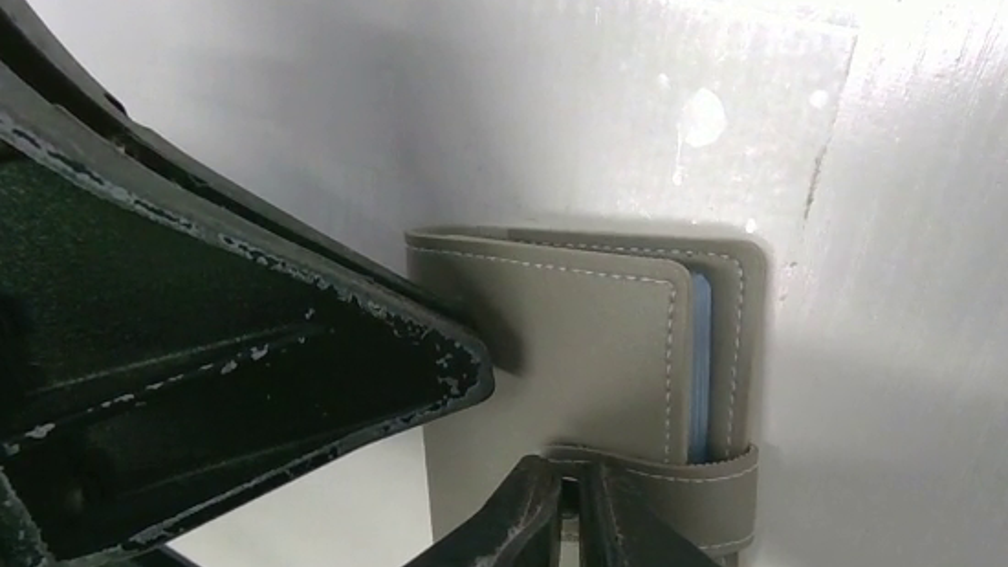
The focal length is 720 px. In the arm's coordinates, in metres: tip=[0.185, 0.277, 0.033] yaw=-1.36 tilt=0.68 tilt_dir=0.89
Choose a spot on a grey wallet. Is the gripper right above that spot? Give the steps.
Grey wallet: at (620, 336)
Spot straight below the gripper: (617, 430)
Offset right in the picture ≈ 0.008 m
Offset up in the picture ≈ 0.028 m
Picture right, in the arm's axes = (cos(yaw), sin(yaw)) = (cos(-1.36), sin(-1.36)) = (0.209, -0.978)
Picture up, in the arm's axes = (-sin(yaw), cos(yaw)) = (0.978, 0.209)
Move = offset right × picture right + offset up × picture up = 0.008 × (0.209, -0.978) + 0.028 × (0.978, 0.209) = (0.029, -0.002) m
Target = tip + move = (0.185, 0.277) + (0.029, -0.002) = (0.214, 0.275) m
Distance to move = √(0.029² + (-0.002)²) = 0.029 m
Lined up (within 0.02 m)? 0.029 ≥ 0.02, so no
